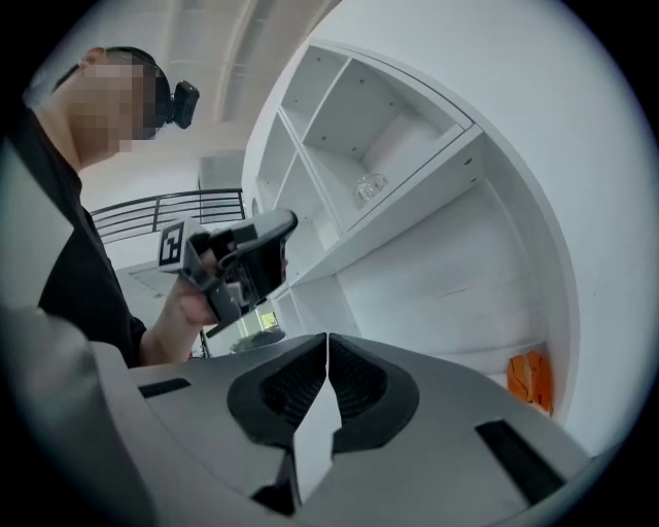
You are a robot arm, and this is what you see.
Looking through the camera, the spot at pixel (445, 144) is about 14.3 cm away.
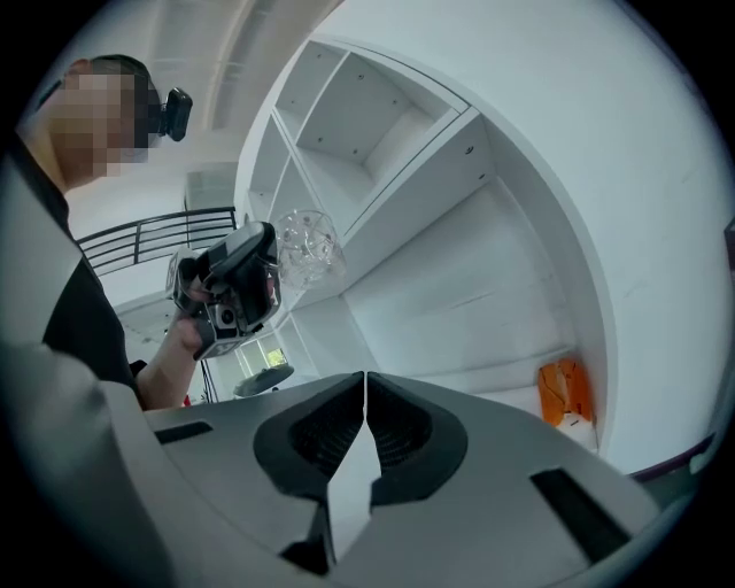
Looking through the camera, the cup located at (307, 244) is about 20.1 cm away.
